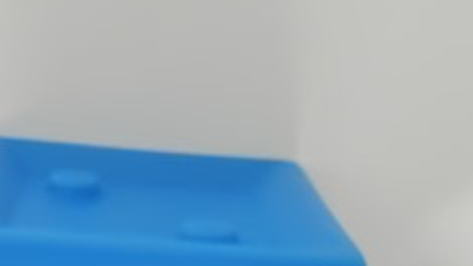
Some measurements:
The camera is 16.5 cm above the table.
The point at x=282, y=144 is 0.0 cm above the table.
